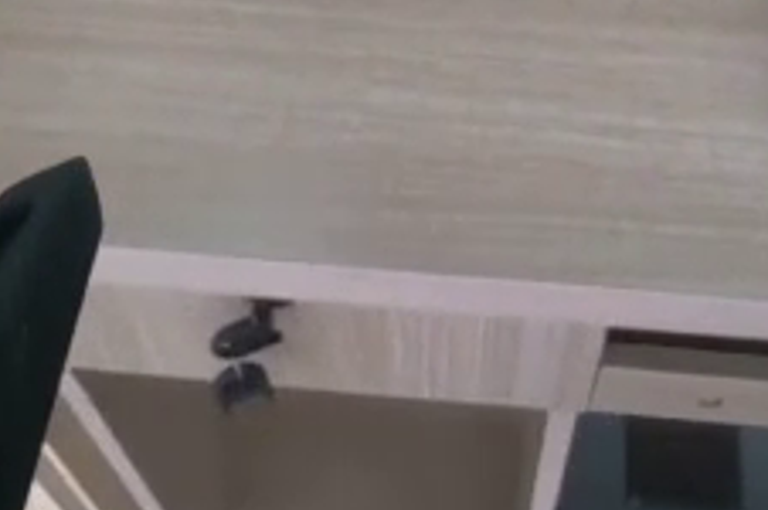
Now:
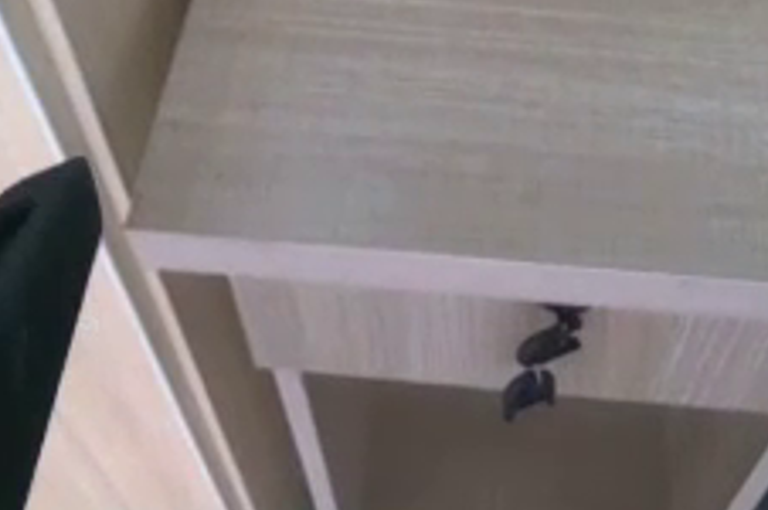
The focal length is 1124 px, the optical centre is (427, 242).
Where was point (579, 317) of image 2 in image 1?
[274, 310]
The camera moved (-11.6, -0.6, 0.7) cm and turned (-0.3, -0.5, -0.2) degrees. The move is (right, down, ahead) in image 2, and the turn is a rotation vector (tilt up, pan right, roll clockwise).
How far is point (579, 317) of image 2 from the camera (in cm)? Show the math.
Match in image 1: (274, 310)
Lens distortion: small
Corrected for the turn = (274, 310) rotated by (0.3, 0.5, 0.2) degrees = (284, 304)
Parallax in x = 284 - 579 = -295 px
Pixels from centre = 284 - 427 = -143 px
Depth = (focal length * move right - pixels from centre * move ahead) / parallax = (1124 * (-11.6) - (-143) * 0.7) / (-295) = (-13038.4 - (-100.1)) / (-295) = -12938.3 / (-295) = 43.9 cm
